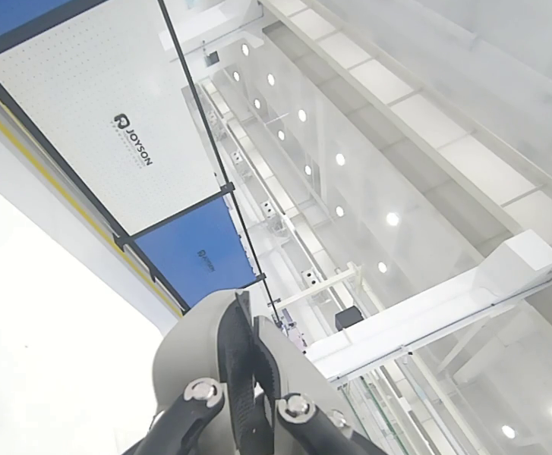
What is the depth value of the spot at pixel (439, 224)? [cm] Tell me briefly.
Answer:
The estimated depth of the spot at pixel (439, 224) from the camera is 458.8 centimetres.
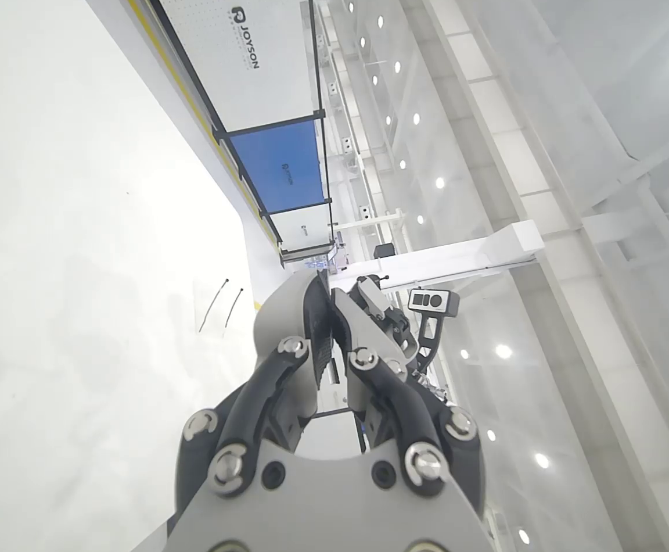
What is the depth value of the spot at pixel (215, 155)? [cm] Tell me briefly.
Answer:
The estimated depth of the spot at pixel (215, 155) from the camera is 237.7 centimetres.
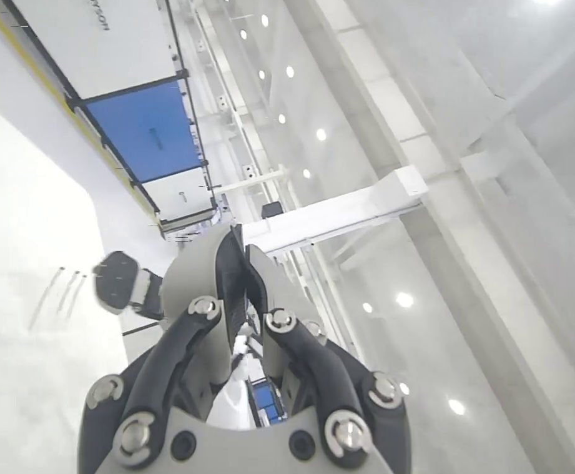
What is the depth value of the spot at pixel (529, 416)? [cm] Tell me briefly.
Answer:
The estimated depth of the spot at pixel (529, 416) from the camera is 289.0 centimetres.
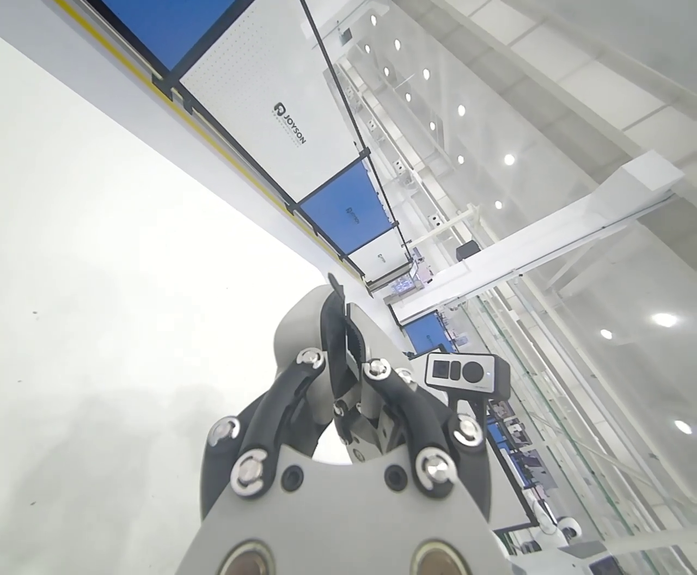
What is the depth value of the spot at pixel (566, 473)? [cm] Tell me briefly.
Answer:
The estimated depth of the spot at pixel (566, 473) from the camera is 451.8 centimetres.
